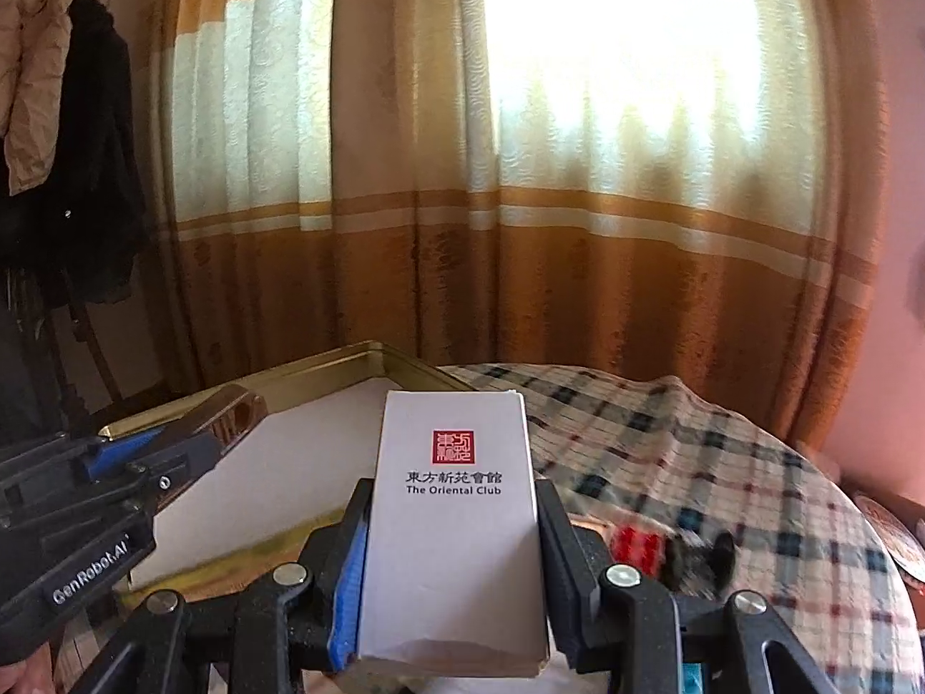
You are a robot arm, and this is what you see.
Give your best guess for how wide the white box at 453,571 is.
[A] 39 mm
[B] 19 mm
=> A
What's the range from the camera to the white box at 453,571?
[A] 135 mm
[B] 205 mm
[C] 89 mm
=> C
